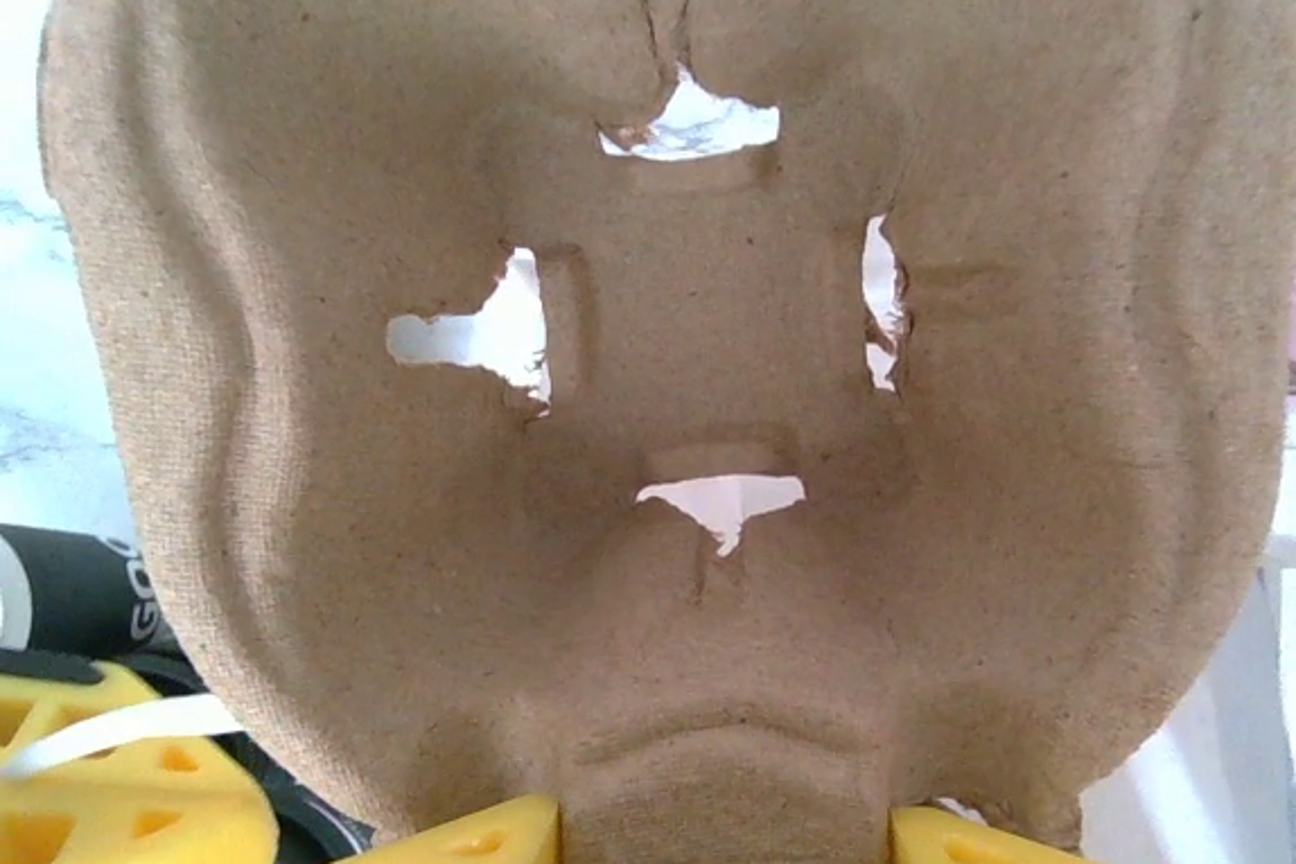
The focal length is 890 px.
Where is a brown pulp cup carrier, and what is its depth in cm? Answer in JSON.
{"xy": [678, 364], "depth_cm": 11.1}
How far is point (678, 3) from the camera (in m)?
0.086
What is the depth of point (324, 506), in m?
0.084
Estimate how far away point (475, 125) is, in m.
0.096
